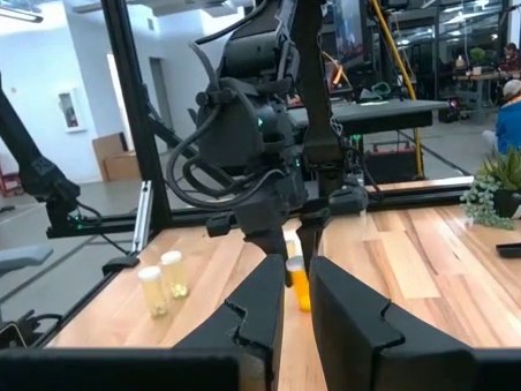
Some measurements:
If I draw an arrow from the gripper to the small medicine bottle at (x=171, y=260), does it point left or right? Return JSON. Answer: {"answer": "left"}
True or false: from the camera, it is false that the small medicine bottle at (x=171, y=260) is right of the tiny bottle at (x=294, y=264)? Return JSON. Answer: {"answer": "true"}
